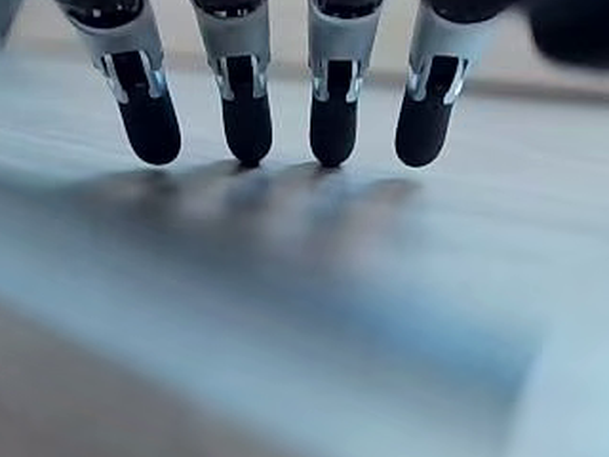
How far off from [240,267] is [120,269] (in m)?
0.02

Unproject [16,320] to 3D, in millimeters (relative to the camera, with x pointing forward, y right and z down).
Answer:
(103, -51, 17)

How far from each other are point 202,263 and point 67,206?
0.145 feet

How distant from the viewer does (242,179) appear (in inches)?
6.03

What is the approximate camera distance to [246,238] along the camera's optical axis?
124mm

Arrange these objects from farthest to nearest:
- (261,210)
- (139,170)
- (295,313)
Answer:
1. (139,170)
2. (261,210)
3. (295,313)

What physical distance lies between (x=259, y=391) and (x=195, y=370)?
0.01m

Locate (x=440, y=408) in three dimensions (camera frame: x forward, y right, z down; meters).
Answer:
(0.072, 0.017, 0.023)

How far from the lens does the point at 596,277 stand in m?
0.09

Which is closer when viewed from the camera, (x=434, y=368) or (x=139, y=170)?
(x=434, y=368)

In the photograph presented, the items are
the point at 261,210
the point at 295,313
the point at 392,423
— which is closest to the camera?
the point at 392,423

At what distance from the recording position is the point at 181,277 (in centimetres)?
11.4

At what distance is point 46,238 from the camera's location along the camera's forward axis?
12.6cm

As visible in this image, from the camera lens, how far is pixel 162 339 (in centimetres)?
9.9

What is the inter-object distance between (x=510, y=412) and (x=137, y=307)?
68mm

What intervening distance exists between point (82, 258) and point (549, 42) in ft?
0.31

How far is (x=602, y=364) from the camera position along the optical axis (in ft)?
0.24

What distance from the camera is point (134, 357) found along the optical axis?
95 millimetres

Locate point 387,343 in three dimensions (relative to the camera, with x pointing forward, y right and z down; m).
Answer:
(0.083, 0.012, 0.017)

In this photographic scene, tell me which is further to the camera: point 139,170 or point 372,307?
point 139,170

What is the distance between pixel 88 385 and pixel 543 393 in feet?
0.22

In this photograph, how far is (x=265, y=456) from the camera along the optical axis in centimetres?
7.7

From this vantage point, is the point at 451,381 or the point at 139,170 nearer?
the point at 451,381
